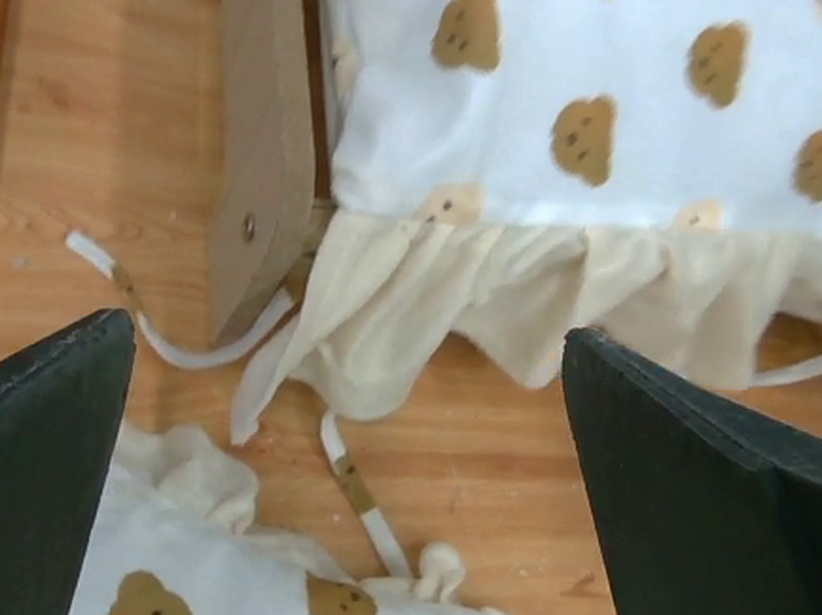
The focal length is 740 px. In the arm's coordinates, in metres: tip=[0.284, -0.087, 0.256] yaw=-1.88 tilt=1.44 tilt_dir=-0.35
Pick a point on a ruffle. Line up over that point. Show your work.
Ruffle: at (688, 296)
Where the gripper would land: (190, 519)
Gap right in the picture ≈ 0.217 m
Gap up in the picture ≈ 0.112 m
Picture right, in the arm's axes = (cos(yaw), sin(yaw)) = (cos(-1.88), sin(-1.88)) = (-0.304, -0.953)
Picture up, in the arm's axes = (-sin(yaw), cos(yaw)) = (0.953, -0.304)
Move = gap right × picture right + gap up × picture up = 0.217 × (-0.304, -0.953) + 0.112 × (0.953, -0.304) = (0.041, -0.241) m
Target = tip + move = (0.284, -0.087) + (0.041, -0.241) = (0.325, -0.328) m
Distance to move = √(0.041² + (-0.241)²) = 0.244 m
Already lined up (within 0.02 m)? 0.244 ≥ 0.02, so no
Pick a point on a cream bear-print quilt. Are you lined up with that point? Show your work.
Cream bear-print quilt: at (637, 12)
Where the gripper would land: (190, 519)
Gap right in the picture ≈ 0.151 m
Gap up in the picture ≈ 0.209 m
Picture right, in the arm's axes = (cos(yaw), sin(yaw)) = (cos(-1.88), sin(-1.88)) = (-0.304, -0.953)
Picture up, in the arm's axes = (-sin(yaw), cos(yaw)) = (0.953, -0.304)
Move = gap right × picture right + gap up × picture up = 0.151 × (-0.304, -0.953) + 0.209 × (0.953, -0.304) = (0.153, -0.207) m
Target = tip + move = (0.284, -0.087) + (0.153, -0.207) = (0.437, -0.294) m
Distance to move = √(0.153² + (-0.207)²) = 0.257 m
Lined up (within 0.02 m)? 0.257 ≥ 0.02, so no
